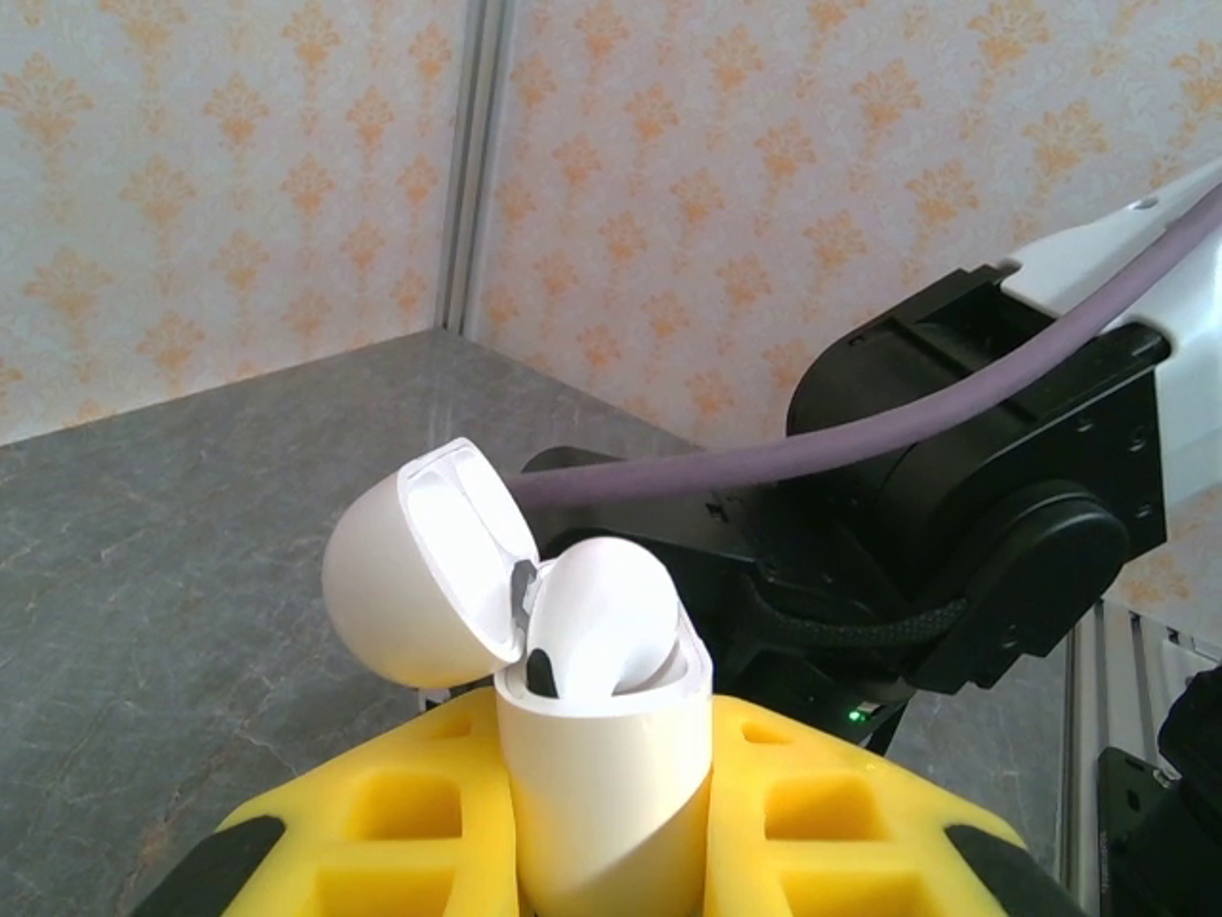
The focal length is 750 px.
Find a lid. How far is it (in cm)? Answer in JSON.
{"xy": [422, 587], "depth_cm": 7.8}
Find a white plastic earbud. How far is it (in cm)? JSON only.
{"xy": [604, 610], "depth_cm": 7.4}
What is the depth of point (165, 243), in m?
0.60
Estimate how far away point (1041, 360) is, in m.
0.15
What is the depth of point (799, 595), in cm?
17.3
